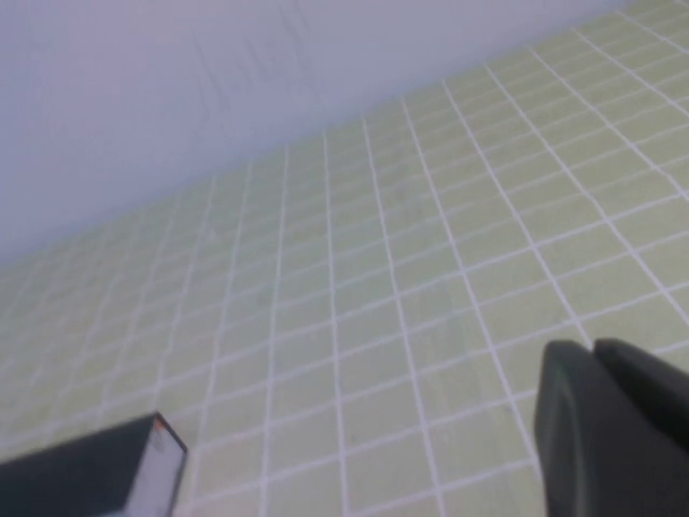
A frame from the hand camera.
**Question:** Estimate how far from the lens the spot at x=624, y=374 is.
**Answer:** approx. 3.9 inches

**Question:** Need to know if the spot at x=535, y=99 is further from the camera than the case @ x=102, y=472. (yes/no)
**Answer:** yes

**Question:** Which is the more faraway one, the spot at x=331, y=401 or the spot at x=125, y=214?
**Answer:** the spot at x=125, y=214

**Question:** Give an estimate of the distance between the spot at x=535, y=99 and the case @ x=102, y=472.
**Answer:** approx. 19.7 inches

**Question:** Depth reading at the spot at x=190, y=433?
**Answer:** approx. 17.1 inches

